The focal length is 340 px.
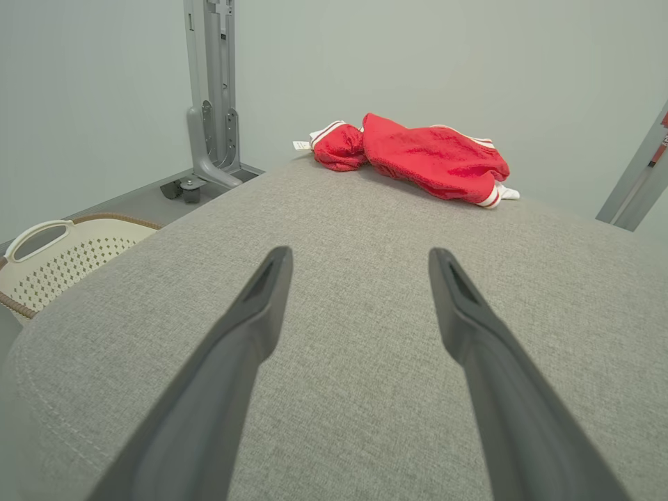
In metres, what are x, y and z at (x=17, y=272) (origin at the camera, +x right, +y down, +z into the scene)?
(-0.503, 0.035, 0.546)

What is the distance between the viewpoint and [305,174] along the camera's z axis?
43.1 centimetres

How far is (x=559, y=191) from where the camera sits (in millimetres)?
706

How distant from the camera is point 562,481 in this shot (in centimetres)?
4.8

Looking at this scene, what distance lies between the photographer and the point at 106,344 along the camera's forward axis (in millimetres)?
223

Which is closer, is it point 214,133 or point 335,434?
point 335,434

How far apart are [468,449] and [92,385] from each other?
0.720 feet

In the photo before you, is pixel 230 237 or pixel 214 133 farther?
pixel 214 133

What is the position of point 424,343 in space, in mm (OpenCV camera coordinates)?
(63, 64, 233)

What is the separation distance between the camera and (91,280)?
0.881 feet

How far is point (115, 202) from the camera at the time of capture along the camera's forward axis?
81.3 cm

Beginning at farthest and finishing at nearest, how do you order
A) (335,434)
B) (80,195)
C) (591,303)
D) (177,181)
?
(177,181) > (80,195) > (591,303) > (335,434)

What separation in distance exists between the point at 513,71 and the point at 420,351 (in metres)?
0.659

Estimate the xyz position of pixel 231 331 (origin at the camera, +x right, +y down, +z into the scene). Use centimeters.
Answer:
(-2.2, 1.8, 7.6)

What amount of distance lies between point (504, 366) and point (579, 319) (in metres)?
0.255

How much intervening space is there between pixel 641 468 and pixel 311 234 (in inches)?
10.91

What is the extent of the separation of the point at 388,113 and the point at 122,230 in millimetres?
621

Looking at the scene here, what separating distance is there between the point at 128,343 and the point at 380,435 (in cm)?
16.7

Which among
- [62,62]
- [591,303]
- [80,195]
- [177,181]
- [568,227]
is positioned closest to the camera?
[591,303]

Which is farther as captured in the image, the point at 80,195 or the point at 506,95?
the point at 80,195

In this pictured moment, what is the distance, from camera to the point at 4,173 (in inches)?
23.46

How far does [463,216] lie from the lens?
0.370 metres

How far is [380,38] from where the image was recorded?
72.1cm
